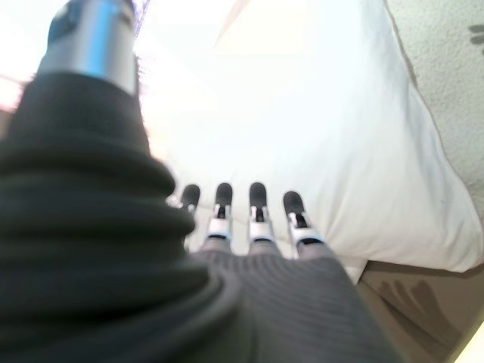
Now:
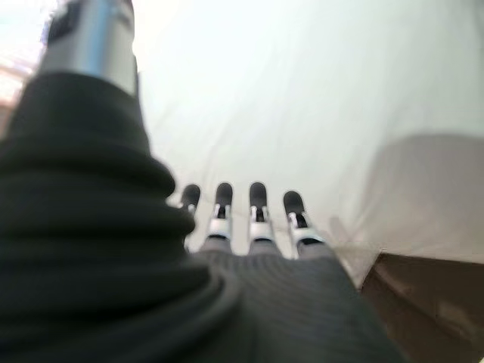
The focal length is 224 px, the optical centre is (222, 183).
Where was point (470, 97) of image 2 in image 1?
[407, 151]
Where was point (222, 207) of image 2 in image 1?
on the gripper
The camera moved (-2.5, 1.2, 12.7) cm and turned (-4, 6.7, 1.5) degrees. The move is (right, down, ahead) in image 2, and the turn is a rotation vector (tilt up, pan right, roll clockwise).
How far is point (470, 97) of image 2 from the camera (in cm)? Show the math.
Match in image 1: (407, 151)
Lens distortion: too large to triangulate
Depth ≈ 21.9 cm
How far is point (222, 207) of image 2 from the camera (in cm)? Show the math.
Match in image 1: it moves with the camera, so can't triangulate
Depth ≈ 15.6 cm
